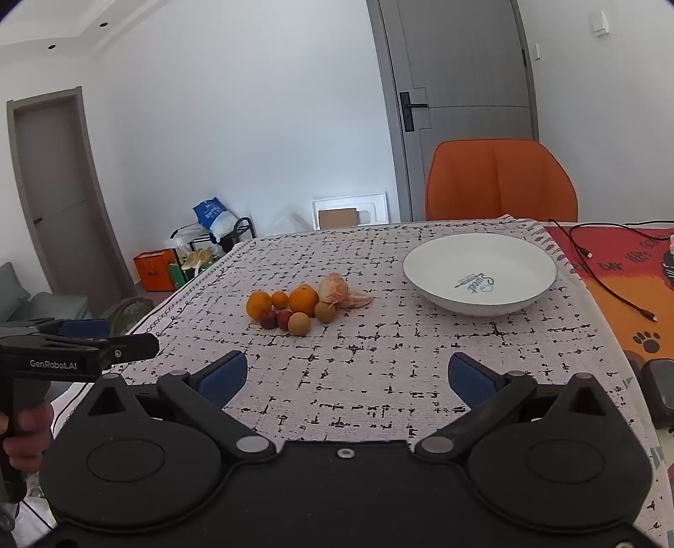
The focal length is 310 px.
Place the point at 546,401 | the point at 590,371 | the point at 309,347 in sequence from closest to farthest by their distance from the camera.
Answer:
the point at 546,401 → the point at 590,371 → the point at 309,347

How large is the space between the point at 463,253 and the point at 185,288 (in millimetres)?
504

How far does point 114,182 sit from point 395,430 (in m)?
3.023

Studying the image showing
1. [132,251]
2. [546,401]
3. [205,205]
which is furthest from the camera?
[132,251]

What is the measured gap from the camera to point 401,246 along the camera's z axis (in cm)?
55.6

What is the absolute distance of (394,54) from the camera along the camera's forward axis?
4.698 feet

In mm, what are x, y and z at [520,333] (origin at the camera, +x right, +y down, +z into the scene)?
(190, 60, 301)

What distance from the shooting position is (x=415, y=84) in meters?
1.497

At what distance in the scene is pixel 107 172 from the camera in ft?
6.837

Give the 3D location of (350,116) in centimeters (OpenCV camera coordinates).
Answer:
(2.5, -94.7, 167.0)

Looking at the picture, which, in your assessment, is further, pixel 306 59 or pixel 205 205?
pixel 205 205

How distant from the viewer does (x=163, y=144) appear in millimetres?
1954

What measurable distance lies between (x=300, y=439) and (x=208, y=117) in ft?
7.226

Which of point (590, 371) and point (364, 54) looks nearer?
point (590, 371)

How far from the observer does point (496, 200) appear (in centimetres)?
84.5

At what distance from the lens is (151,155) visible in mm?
2010

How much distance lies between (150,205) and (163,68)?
114.7 centimetres

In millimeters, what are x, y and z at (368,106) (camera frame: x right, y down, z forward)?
(129, -992, 1621)

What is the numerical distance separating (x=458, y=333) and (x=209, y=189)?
2.191 meters

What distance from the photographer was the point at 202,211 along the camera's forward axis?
6.313 ft

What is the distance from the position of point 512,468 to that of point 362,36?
1.976 m

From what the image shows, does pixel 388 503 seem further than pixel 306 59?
No

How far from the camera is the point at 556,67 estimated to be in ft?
3.215
